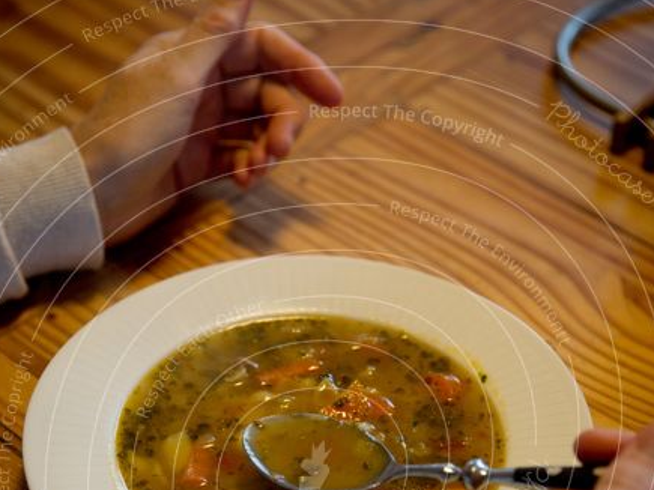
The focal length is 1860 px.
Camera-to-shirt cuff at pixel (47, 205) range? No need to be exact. 97 cm.
